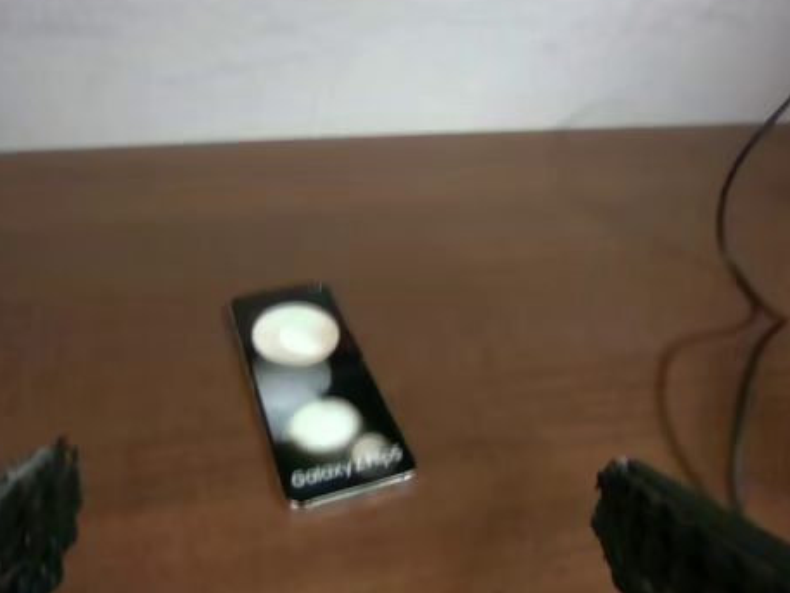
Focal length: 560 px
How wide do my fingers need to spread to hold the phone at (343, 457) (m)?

approximately 0.069 m

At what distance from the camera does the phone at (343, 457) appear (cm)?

approximately 29.7 cm

